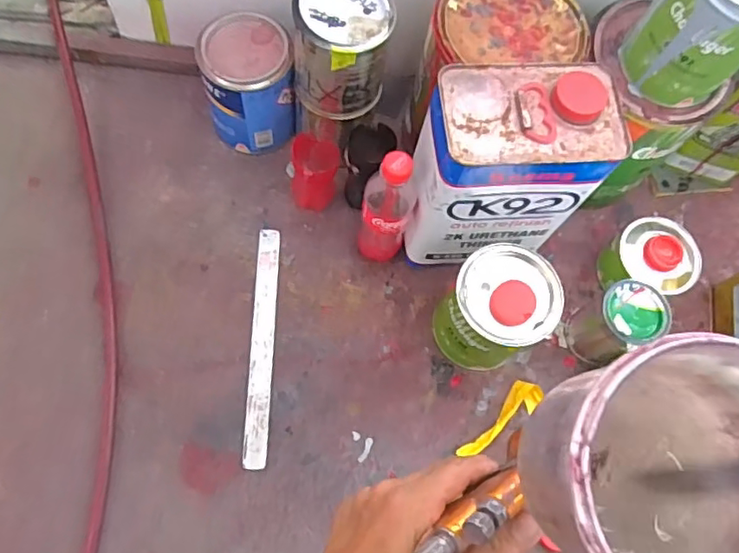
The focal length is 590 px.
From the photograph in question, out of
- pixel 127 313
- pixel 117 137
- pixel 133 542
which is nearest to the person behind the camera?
pixel 133 542

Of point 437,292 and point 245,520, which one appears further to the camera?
point 437,292

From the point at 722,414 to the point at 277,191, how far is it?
60.5 cm

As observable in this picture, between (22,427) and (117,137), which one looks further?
(117,137)

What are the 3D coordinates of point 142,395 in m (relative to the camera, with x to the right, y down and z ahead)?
(-0.255, 0.134, 0.651)

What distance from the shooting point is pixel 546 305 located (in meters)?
0.601

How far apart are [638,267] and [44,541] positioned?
28.83 inches

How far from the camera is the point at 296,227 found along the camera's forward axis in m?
0.751

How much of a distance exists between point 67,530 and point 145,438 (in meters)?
0.118

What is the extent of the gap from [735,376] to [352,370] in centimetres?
49.8

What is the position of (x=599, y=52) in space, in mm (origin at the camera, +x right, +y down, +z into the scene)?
(251, -244, 654)

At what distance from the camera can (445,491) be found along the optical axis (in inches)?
13.57

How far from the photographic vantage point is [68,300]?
68.8 centimetres

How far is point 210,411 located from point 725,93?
66.9 centimetres

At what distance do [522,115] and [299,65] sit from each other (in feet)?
0.855

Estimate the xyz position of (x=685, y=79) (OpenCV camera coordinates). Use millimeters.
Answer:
(320, -199, 607)

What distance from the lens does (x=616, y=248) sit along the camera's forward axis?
0.726 meters

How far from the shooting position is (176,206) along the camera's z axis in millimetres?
750

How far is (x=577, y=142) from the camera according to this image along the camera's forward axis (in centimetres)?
53.9

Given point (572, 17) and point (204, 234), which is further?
point (204, 234)

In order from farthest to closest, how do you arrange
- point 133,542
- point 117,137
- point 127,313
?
point 117,137
point 127,313
point 133,542

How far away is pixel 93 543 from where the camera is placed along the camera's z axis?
59.4 cm

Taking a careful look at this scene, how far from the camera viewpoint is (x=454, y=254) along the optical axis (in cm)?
70.4
